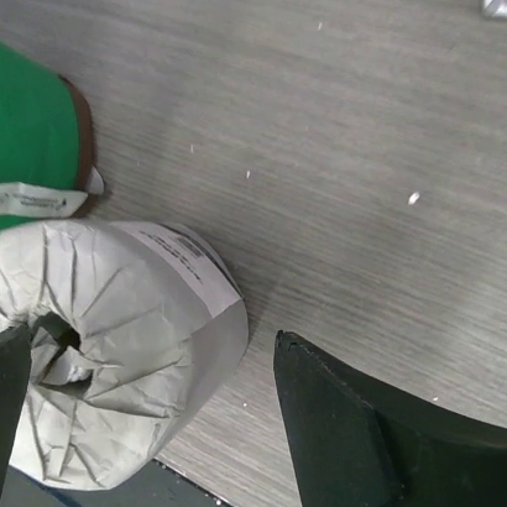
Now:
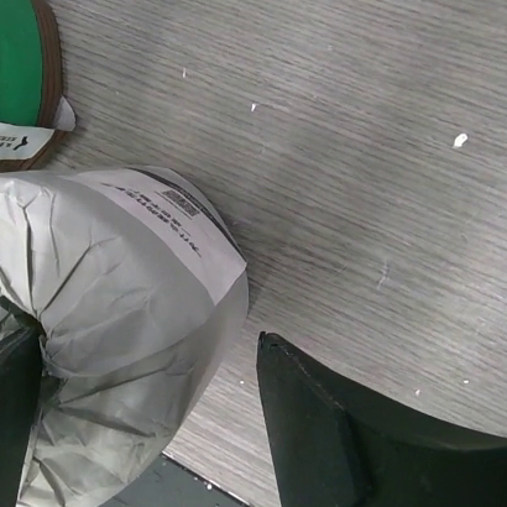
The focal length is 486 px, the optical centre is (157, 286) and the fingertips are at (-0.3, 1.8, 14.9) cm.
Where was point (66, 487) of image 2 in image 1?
[96, 465]
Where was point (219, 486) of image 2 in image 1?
[227, 501]
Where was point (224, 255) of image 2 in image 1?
[221, 287]
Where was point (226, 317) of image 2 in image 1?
[226, 335]
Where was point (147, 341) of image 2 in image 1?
[162, 338]
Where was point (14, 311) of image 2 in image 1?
[53, 328]
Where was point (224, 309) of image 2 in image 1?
[223, 327]
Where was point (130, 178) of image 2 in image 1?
[150, 227]
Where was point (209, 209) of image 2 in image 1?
[213, 255]
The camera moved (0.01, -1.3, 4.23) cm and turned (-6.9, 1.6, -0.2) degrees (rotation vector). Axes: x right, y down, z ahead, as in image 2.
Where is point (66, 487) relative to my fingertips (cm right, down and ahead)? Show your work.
Same point in image 1: (96, 465)
Lens distortion: small
With the camera's turn undone = (96, 465) rotated by (6.9, -1.6, 0.2) degrees = (84, 401)
Parallax in y = 401 - 487 = -86 px
Pixels from centre = 401 - 286 = 115 px
Depth = (focal length * move down - pixels from centre * move ahead) / parallax = (486 * (-1.3) - 115 * 4.23) / (-86) = (-631.8 - 486.45) / (-86) = -1118.25 / (-86) = 13.0 cm
Right of the camera = (x - centre x) * depth / focal length = (66 - 157) * 13.0 / 486 = -2.4 cm
Down from the camera = (y - centre y) * depth / focal length = (487 - 286) * 13.0 / 486 = 5.4 cm
Offset = (right, down, depth) - fingertips = (-2.4, 5.4, 13.0) - (-0.3, 1.8, 14.9) = (-2.1, 3.6, -1.9) cm
Is that point where the fingertips would close? maybe
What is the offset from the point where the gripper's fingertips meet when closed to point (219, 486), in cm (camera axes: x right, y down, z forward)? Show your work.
Same point in image 1: (227, 501)
Lens distortion: small
With the camera's turn undone = (227, 501) rotated by (6.9, -1.6, 0.2) degrees = (210, 434)
Parallax in y = 434 - 486 = -52 px
Pixels from centre = 434 - 286 = 148 px
Depth = (focal length * move down - pixels from centre * move ahead) / parallax = (486 * (-1.3) - 148 * 4.23) / (-52) = (-631.8 - 626.04) / (-52) = -1257.84 / (-52) = 24.2 cm
Right of the camera = (x - centre x) * depth / focal length = (219 - 157) * 24.2 / 486 = 3.1 cm
Down from the camera = (y - centre y) * depth / focal length = (486 - 286) * 24.2 / 486 = 10.0 cm
Offset = (right, down, depth) - fingertips = (3.1, 10.0, 24.2) - (-0.3, 1.8, 14.9) = (3.4, 8.2, 9.3) cm
Is that point where the fingertips would close? no
